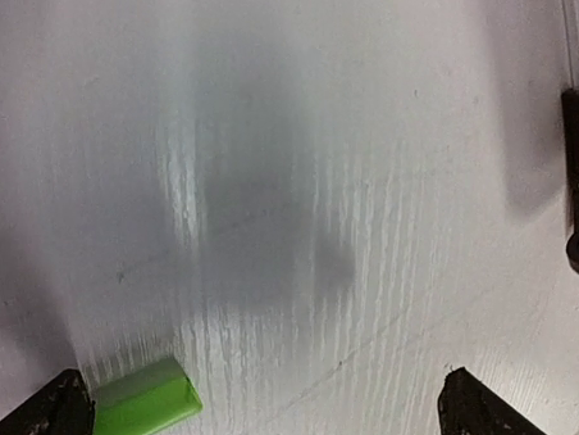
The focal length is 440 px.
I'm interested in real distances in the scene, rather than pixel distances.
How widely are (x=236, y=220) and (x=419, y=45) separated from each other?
69 millimetres

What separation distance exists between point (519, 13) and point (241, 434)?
16.7 centimetres

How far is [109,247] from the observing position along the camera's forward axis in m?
0.09

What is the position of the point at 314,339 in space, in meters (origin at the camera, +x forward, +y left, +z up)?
(0.126, -0.008, -0.036)

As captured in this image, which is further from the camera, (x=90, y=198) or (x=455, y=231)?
(x=455, y=231)

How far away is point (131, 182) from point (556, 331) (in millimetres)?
220

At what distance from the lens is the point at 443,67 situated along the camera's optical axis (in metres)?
0.12

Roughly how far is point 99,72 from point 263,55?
0.121ft

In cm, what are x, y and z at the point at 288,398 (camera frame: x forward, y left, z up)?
(13.0, 0.0, -5.7)

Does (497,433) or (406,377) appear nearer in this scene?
(497,433)

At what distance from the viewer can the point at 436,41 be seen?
11.3cm

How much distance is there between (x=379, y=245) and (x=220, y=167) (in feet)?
0.18

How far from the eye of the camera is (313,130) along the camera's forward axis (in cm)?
10.5

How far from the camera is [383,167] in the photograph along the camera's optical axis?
0.12m

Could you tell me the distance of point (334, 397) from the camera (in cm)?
13.9

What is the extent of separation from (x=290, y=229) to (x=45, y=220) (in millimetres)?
59

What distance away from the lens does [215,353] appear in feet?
0.37

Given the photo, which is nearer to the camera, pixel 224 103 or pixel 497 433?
pixel 497 433

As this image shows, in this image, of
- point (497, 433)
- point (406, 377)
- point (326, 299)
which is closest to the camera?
point (497, 433)

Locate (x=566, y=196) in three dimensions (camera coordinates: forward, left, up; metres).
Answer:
(0.166, -0.122, 0.006)

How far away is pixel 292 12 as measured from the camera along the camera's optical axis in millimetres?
94

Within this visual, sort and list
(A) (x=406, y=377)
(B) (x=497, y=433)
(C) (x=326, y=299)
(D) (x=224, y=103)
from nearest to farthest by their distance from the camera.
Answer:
(B) (x=497, y=433) < (D) (x=224, y=103) < (C) (x=326, y=299) < (A) (x=406, y=377)

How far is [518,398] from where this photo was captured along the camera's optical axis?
20.5 centimetres
